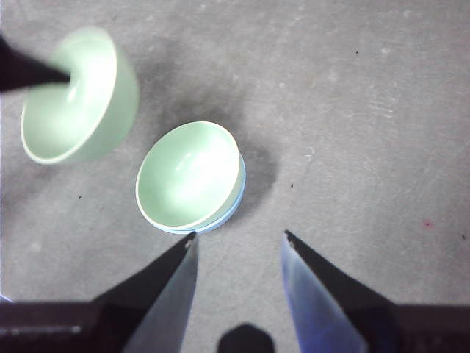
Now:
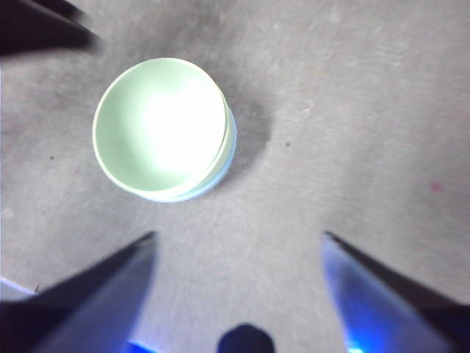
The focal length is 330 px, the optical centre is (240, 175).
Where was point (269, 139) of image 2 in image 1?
[275, 181]
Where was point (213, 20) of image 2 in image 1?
[226, 80]
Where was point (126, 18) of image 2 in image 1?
[152, 79]
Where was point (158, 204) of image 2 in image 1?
[174, 239]
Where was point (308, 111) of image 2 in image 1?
[310, 156]
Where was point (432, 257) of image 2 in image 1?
[429, 291]
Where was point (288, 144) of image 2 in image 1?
[292, 185]
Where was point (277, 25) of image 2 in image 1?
[283, 84]
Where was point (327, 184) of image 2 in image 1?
[328, 222]
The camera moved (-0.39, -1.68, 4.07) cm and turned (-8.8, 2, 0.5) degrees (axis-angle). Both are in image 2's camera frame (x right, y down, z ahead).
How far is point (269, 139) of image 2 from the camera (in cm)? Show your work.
In image 1: (275, 181)
Lens distortion: small
With the camera's turn undone = (275, 181) rotated by (8.8, -2, -0.5) degrees = (263, 130)
Parallax in y = 130 − 139 = -9 px, too small to triangulate
Depth ≈ 39.2 cm
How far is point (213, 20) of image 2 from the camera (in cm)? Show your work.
In image 1: (226, 80)
Lens distortion: small
With the camera's turn undone = (226, 80) rotated by (8.8, -2, -0.5) degrees = (212, 22)
Parallax in y = 22 − 20 = 2 px, too small to triangulate
Depth ≈ 46.1 cm
